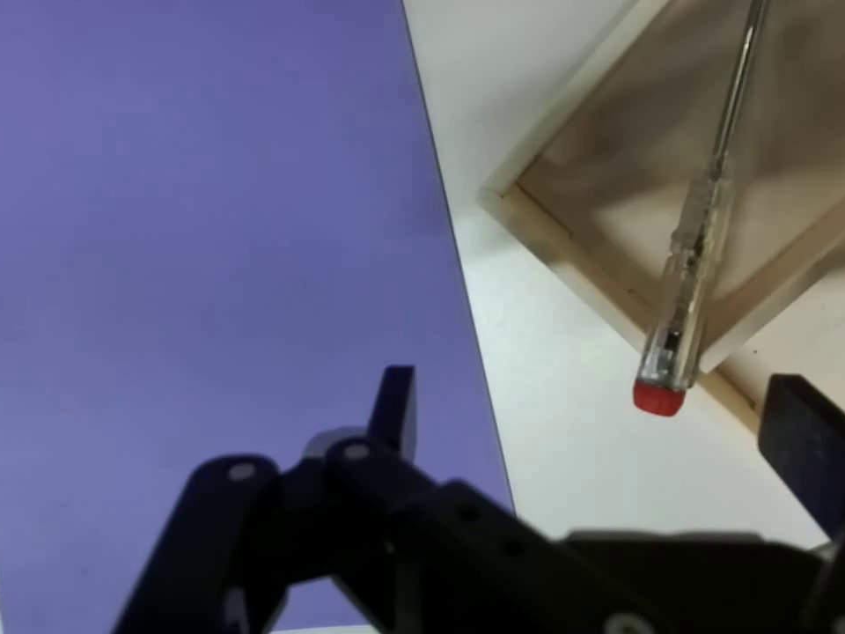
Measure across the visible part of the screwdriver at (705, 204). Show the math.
Physical span ≈ 1.5 cm
Endpoints: (684, 200), (731, 211)
Span in the image = √((731 - 684)² + (211 - 200)²) = 48 px
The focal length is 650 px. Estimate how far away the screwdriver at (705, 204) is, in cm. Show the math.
Distance = focal length × physical span / span in the image = 650 × 1.5 / 48 = 20.3 cm
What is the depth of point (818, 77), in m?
0.194
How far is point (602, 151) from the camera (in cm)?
21.3
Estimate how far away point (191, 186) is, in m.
0.243
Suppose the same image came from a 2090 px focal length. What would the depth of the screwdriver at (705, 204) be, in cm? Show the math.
Distance = focal length × physical span / span in the image = 2090 × 1.5 / 48 = 65.3 cm
